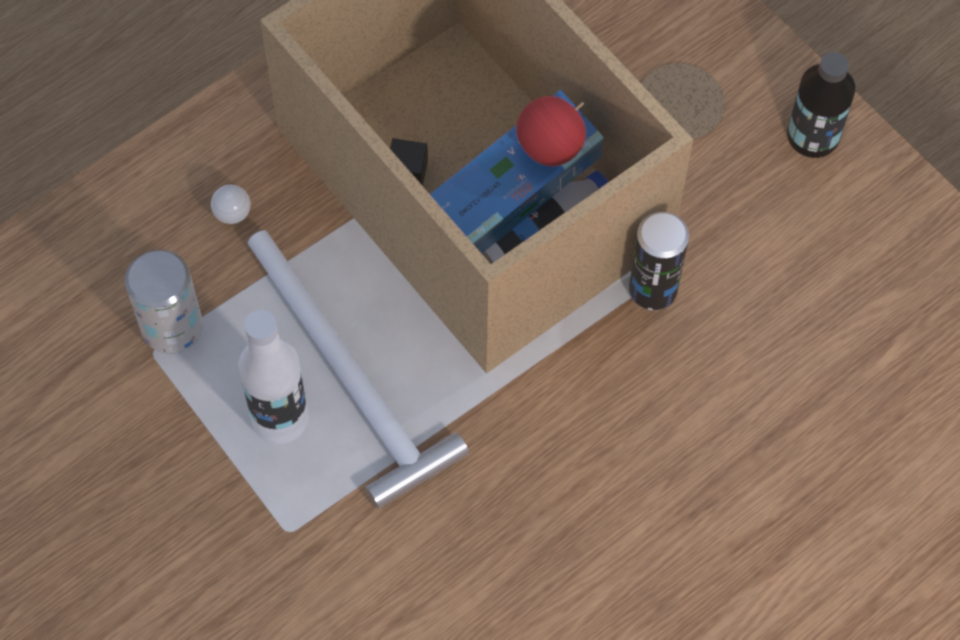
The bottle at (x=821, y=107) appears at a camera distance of 2.24 m.
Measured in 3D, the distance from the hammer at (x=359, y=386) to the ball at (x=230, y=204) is 0.25 m.
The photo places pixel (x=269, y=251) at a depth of 2.25 m.
